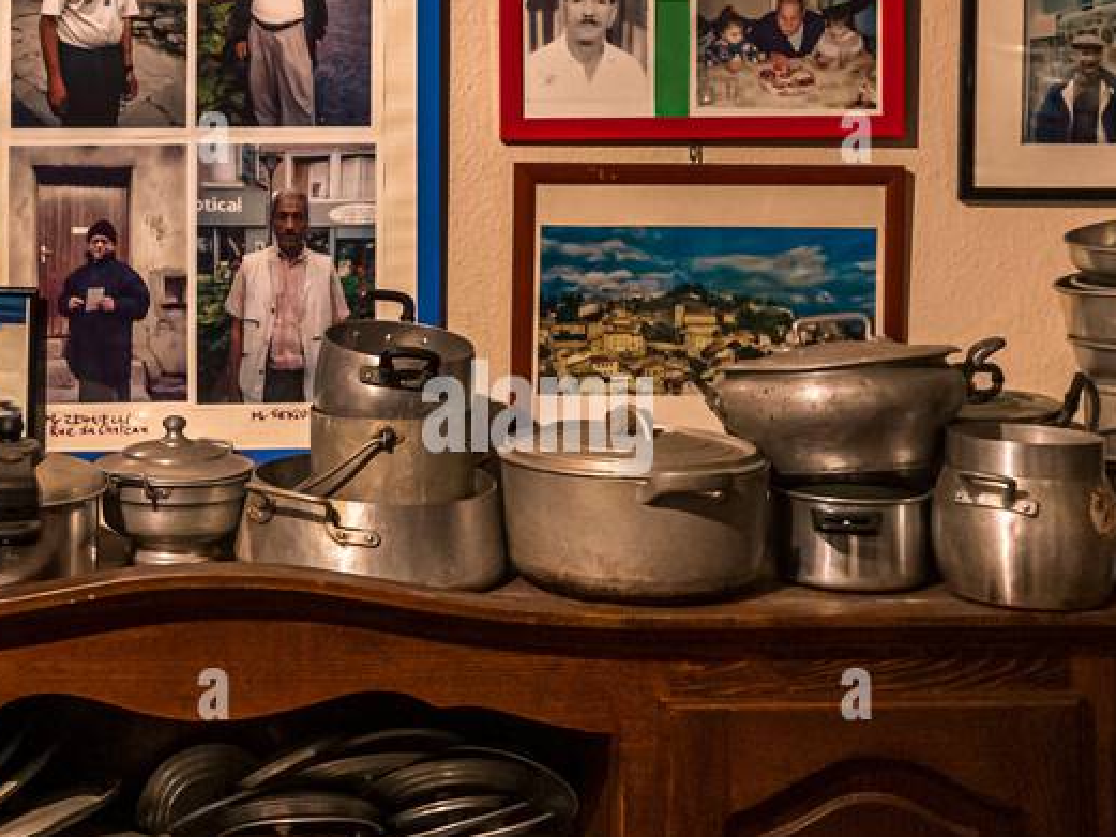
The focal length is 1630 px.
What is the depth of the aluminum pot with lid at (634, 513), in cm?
174.4
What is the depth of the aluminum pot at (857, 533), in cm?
181.1
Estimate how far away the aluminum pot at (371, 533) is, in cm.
179.3
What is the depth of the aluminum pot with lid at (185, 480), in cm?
184.9
